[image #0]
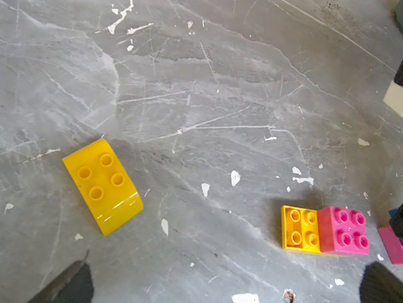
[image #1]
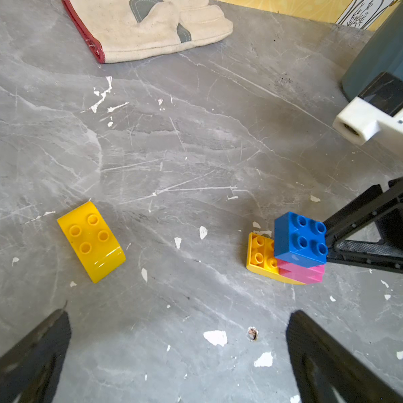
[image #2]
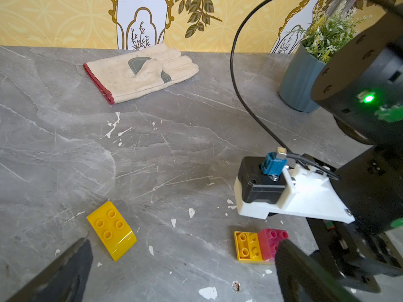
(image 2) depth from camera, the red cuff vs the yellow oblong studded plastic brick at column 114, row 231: farther
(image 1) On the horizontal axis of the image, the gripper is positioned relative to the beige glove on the right.
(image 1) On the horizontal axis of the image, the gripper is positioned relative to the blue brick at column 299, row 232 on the left.
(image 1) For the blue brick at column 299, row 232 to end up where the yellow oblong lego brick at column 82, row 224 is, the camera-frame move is 18.3 centimeters to the left, 0.6 centimeters up and 0.3 centimeters forward.
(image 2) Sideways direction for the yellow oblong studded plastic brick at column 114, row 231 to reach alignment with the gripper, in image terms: right.
